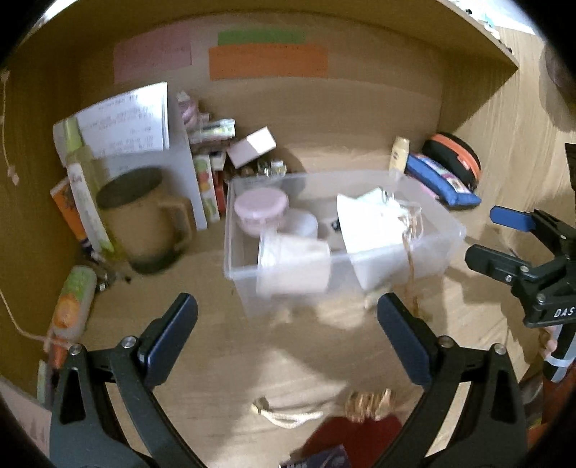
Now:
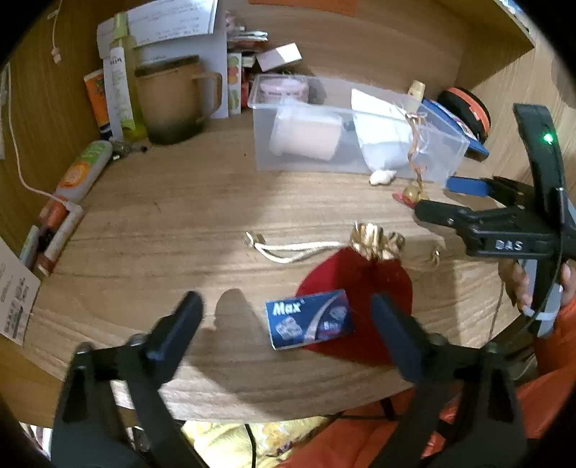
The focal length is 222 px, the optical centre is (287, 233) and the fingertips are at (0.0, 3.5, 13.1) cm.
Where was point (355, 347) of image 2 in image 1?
out of view
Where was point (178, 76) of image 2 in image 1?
[143, 207]
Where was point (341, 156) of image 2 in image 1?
[333, 281]
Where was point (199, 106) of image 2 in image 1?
[174, 230]
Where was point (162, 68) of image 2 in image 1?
[125, 199]
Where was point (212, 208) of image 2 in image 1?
[212, 370]
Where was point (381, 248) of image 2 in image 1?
[373, 409]
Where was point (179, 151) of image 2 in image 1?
[163, 284]
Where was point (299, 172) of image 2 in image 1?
[291, 311]
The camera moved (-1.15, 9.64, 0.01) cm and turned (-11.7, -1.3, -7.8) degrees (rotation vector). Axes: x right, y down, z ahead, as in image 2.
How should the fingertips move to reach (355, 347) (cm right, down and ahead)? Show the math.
Match in image 1: out of view, so can't triangulate
Estimated depth ≈ 11.2 cm
Right of the camera ≈ 3.9 cm
Down from the camera ≈ 6.6 cm
From the fingertips = (right, down, depth) − fingertips = (3.9, 6.6, 11.2) − (0.0, 3.5, 13.1) = (3.9, 3.1, -1.9) cm
If I closed now, would that point be between the fingertips? no
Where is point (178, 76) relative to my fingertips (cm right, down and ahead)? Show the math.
Match in image 1: (143, 207)
Lens distortion: too large to triangulate
Estimated depth ≈ 18.4 cm
Right of the camera ≈ -12.6 cm
Down from the camera ≈ -18.0 cm
From the fingertips = (right, down, depth) − fingertips = (-12.6, -18.0, 18.4) − (0.0, 3.5, 13.1) = (-12.6, -21.5, 5.3) cm
If I closed now, would that point be between the fingertips? no
